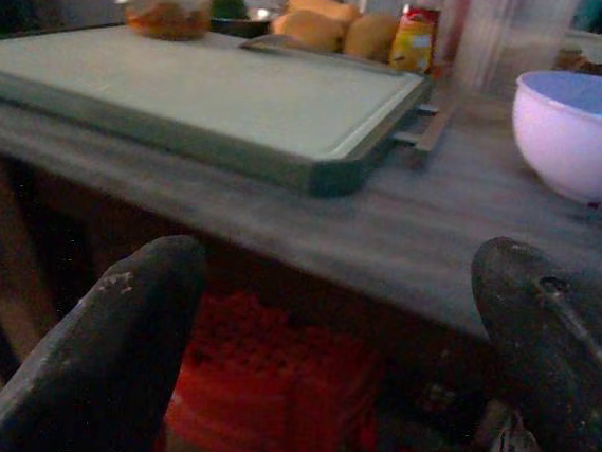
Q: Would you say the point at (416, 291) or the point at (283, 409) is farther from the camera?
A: The point at (283, 409).
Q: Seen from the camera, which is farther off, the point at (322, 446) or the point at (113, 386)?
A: The point at (322, 446).
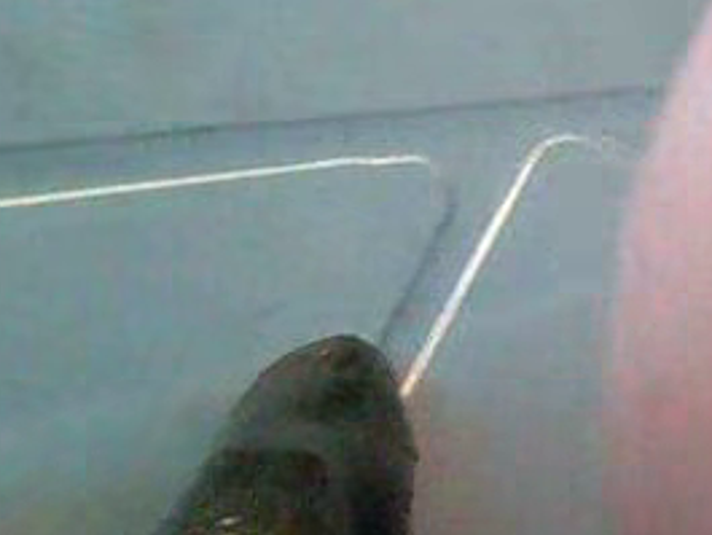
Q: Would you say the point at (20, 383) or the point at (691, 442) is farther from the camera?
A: The point at (20, 383).
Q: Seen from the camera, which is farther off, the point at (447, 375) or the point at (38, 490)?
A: The point at (447, 375).
